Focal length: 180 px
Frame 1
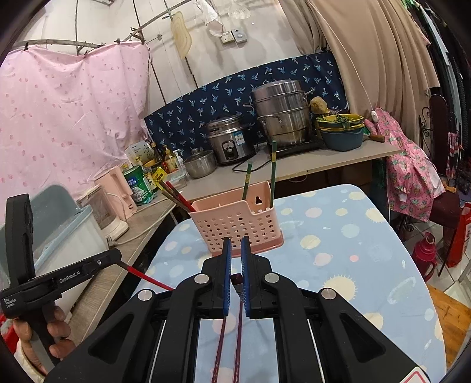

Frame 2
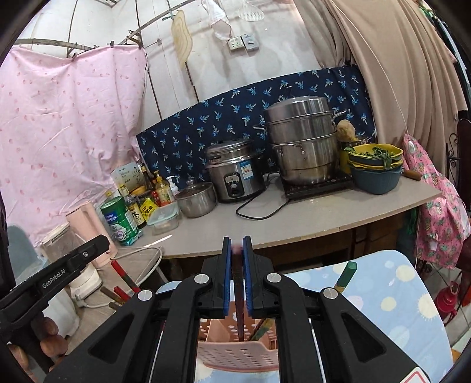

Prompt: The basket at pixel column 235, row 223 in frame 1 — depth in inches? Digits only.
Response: 15.4

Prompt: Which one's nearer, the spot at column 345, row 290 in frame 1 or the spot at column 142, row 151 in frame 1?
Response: spot at column 345, row 290 in frame 1

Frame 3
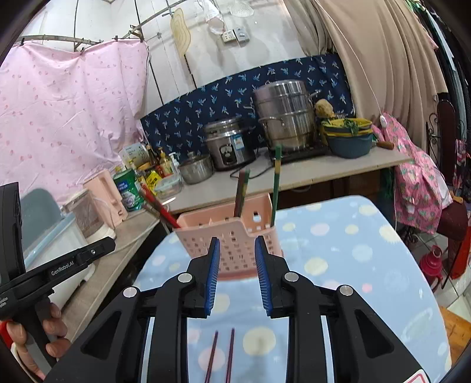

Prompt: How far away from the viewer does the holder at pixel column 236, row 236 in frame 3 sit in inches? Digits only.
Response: 12.2

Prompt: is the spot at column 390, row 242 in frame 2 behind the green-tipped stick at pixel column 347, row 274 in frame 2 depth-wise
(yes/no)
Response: Yes.

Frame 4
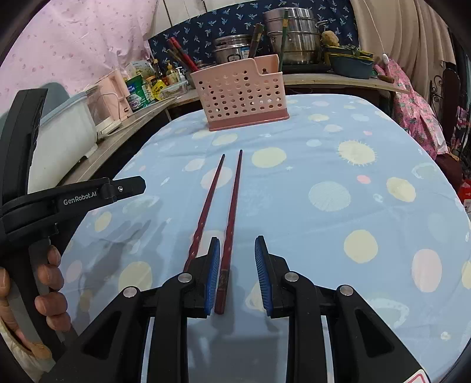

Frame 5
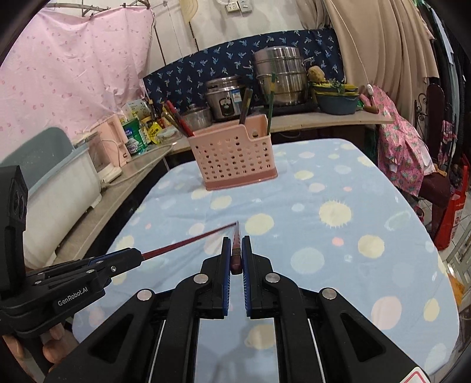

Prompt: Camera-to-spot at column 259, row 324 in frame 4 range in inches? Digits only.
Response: 4.5

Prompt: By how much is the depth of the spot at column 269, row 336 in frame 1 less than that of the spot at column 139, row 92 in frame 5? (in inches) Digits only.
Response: 33.0

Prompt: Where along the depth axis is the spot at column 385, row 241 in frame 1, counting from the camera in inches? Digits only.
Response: 11.4

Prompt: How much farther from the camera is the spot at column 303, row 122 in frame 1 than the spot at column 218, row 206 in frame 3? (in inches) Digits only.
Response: 17.0

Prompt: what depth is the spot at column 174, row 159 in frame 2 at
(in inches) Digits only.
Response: 43.3

